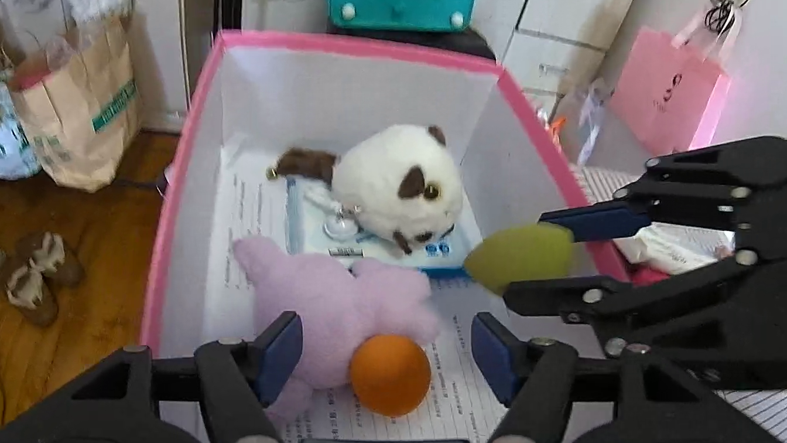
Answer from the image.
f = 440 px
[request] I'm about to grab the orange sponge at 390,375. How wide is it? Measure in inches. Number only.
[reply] 1.5
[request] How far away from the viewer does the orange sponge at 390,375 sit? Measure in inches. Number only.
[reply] 7.5
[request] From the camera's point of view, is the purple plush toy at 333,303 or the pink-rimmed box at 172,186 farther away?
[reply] purple plush toy
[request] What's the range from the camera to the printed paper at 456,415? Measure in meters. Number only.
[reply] 0.224
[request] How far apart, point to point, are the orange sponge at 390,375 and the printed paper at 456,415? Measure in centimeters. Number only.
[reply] 6.2
